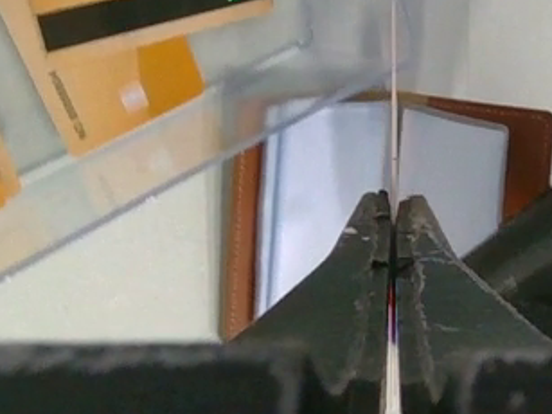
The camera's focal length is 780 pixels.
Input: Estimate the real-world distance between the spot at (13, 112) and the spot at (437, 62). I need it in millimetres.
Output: 190
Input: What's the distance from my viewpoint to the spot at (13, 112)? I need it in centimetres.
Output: 26.8
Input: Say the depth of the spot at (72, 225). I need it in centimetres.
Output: 28.8
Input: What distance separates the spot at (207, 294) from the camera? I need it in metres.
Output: 0.324
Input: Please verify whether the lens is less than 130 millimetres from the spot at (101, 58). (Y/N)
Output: N
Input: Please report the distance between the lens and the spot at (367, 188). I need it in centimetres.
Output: 34.7
